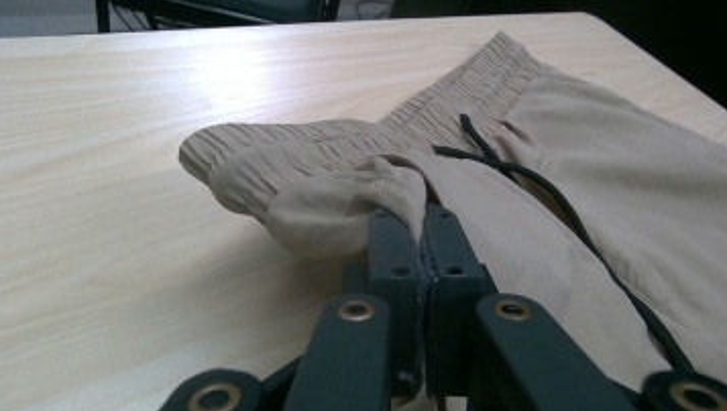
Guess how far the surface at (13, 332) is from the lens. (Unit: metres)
It's 0.164 metres away.

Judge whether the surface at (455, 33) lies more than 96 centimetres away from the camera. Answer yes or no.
no

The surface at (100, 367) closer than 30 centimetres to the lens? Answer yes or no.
yes

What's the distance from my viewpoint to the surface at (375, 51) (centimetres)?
The camera is 36.6 centimetres from the surface at (375, 51).

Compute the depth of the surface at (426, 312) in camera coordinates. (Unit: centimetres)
It's about 8.1 centimetres away.

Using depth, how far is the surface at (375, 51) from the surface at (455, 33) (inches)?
That's roughly 4.3 inches.

